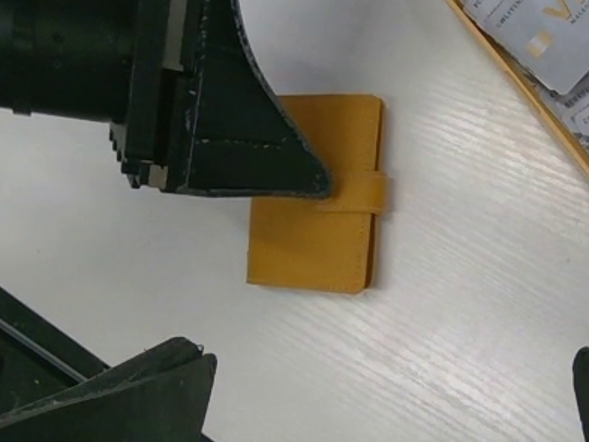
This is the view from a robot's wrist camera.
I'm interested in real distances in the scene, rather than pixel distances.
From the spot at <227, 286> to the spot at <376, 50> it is 6 inches.
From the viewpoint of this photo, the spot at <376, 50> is 14 inches away.
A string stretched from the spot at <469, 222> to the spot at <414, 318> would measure 2 inches.
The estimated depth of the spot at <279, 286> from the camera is 15 inches.
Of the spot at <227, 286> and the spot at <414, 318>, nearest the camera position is the spot at <414, 318>.
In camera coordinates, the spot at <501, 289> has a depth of 12 inches.
